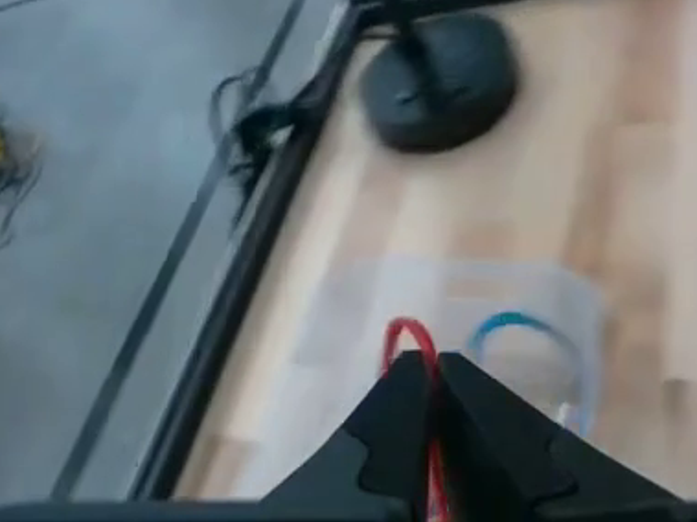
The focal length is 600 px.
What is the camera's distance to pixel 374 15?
1.784ft

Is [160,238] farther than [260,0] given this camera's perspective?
No

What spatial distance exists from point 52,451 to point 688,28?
1833 mm

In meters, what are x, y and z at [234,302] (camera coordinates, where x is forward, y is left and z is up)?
(0.423, 0.080, -0.029)

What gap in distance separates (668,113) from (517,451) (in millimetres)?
370

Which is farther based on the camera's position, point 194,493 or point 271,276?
point 271,276

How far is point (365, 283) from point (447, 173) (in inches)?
3.92

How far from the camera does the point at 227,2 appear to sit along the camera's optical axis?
108.01 inches

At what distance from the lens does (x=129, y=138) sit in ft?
8.078

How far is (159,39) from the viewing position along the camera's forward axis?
9.326 ft

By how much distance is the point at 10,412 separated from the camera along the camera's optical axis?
187.6 cm

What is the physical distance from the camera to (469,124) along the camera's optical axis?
0.422 m

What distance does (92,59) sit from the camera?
3.030 meters

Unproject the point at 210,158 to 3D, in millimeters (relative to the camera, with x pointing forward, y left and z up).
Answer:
(2141, 485, 360)

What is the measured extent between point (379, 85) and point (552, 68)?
0.429 ft

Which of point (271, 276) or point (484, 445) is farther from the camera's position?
point (271, 276)

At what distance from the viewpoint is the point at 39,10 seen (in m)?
3.708

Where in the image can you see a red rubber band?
(412,346)
